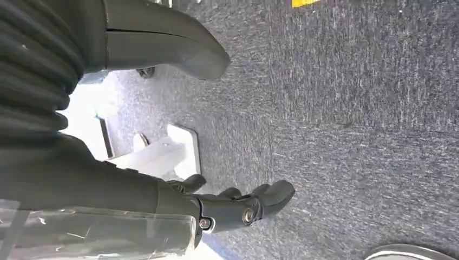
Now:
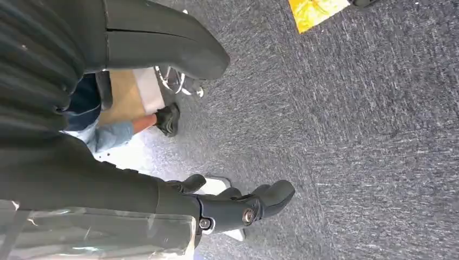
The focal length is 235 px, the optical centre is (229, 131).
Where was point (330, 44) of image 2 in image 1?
[317, 27]
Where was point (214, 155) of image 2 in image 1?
[187, 107]
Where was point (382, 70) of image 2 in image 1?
[354, 66]
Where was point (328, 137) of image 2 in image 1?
[293, 115]
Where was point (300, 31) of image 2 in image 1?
[294, 5]
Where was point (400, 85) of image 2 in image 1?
[364, 84]
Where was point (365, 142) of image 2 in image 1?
[322, 127]
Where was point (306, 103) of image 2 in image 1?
[281, 79]
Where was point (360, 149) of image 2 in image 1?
[317, 131]
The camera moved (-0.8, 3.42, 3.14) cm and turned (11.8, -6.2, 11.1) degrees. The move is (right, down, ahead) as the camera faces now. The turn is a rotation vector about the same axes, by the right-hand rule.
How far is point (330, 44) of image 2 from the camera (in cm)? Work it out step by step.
Match in image 1: (317, 27)
Lens distortion: small
Without the rotation = (317, 27) rotated by (-11.8, 6.2, -11.1) degrees = (323, 61)
Shift in y = 61 - 44 = 17 px
Pixels from centre = 61 - 131 = -70 px
Depth = (focal length × move down - pixels from centre × move ahead) / shift = (235 × 3.42 - (-70) × 3.14) / 17 = (803.7 - (-219.8)) / 17 = 1023.5 / 17 = 60.2 cm
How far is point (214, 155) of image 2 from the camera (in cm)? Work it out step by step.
Match in image 1: (187, 107)
Lens distortion: small
Without the rotation = (187, 107) rotated by (-11.8, 6.2, -11.1) degrees = (214, 161)
Shift in y = 161 - 155 = 6 px, too small to triangulate
Estimated depth ≈ 119.9 cm
